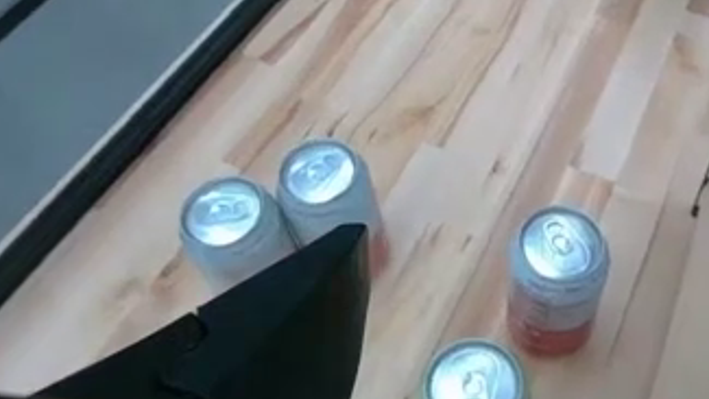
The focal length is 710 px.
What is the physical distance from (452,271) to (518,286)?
4.69 inches

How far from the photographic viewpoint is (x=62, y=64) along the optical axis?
1.961m

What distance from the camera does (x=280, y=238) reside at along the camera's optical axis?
1.641 ft

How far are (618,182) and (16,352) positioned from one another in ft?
1.603

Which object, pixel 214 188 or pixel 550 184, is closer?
pixel 214 188

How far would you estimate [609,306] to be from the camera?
20.89 inches

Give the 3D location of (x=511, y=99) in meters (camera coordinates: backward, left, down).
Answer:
(-0.660, -0.151, -0.096)

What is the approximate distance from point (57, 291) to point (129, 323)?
0.070m

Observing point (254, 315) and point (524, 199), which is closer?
point (254, 315)

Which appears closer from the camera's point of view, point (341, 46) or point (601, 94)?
point (601, 94)

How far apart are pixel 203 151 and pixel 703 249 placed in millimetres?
438

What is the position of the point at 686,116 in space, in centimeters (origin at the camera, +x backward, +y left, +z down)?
(-61.9, -31.2, -7.6)

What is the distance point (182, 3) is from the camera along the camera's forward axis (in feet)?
6.705

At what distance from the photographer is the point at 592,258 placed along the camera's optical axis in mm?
427

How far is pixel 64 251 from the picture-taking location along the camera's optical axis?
0.631m

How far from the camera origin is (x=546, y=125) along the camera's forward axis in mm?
637

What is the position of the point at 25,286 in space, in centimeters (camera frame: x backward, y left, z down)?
(-61.8, 25.0, 6.6)

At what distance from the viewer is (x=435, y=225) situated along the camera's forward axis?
1.954 ft

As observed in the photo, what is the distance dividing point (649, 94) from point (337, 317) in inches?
24.70

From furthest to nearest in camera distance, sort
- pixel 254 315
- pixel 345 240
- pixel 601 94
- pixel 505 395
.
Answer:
pixel 601 94 → pixel 505 395 → pixel 345 240 → pixel 254 315

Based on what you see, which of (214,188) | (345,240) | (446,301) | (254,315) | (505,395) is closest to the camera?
(254,315)

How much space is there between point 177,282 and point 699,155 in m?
0.454

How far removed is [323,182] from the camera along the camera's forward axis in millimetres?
487
